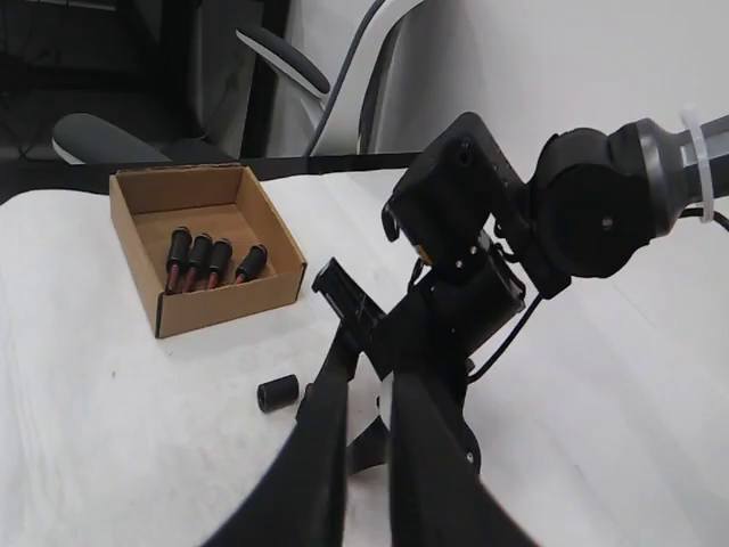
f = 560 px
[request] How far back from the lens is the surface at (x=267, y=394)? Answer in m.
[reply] Approximately 0.380 metres.
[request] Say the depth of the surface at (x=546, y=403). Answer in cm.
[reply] Approximately 46.2 centimetres.
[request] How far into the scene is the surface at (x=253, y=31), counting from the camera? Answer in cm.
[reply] Approximately 111.2 centimetres.
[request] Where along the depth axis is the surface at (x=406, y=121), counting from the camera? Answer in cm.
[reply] Approximately 93.6 centimetres.
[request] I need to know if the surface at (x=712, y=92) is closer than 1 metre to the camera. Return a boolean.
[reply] True
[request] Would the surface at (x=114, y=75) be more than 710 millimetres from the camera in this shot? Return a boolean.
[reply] True
